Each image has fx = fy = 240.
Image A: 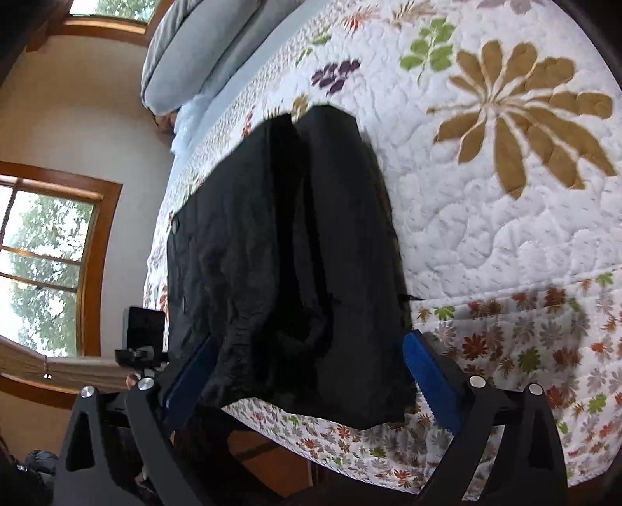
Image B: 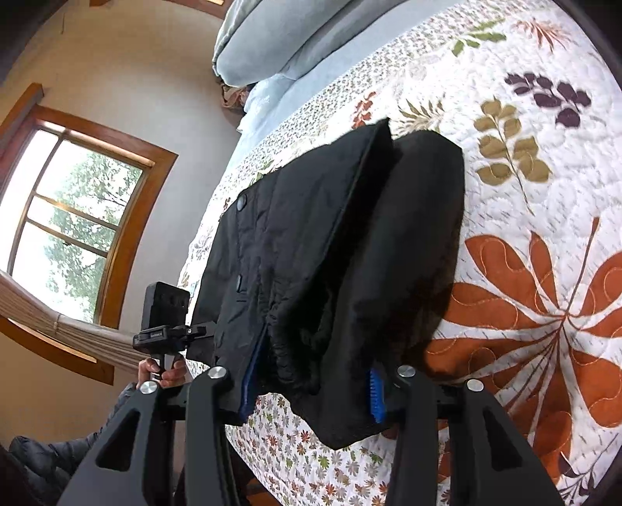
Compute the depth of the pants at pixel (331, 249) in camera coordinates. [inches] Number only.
4.4
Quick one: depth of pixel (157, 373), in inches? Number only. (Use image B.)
12.0
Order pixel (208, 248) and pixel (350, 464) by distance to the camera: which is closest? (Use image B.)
pixel (350, 464)
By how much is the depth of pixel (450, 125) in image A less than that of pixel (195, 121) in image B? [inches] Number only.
52.9
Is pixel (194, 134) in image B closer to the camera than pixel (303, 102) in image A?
No.
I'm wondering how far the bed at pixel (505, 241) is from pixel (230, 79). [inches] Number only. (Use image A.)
39.6
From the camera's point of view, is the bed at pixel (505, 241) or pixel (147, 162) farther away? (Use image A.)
pixel (147, 162)
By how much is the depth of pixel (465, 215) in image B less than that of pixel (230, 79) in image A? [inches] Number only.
21.6
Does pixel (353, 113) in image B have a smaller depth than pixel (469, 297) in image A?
No.
